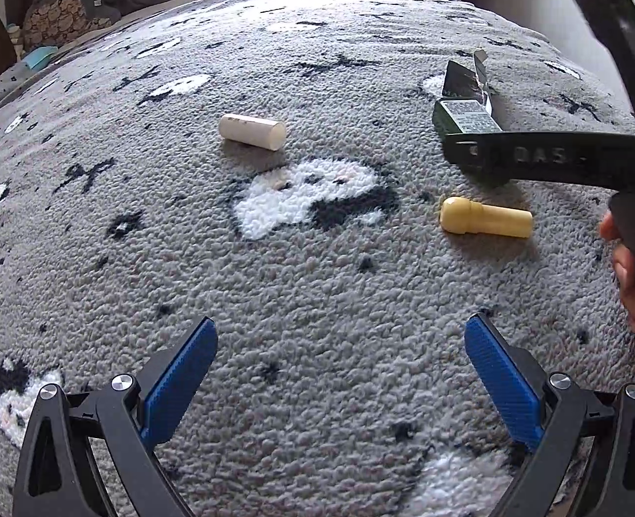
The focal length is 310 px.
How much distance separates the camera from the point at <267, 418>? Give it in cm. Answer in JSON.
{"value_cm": 11.2}
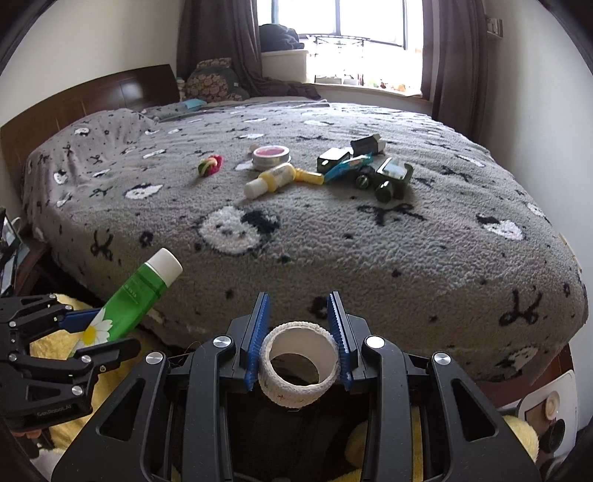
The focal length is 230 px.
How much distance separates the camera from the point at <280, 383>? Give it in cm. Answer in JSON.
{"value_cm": 7.5}
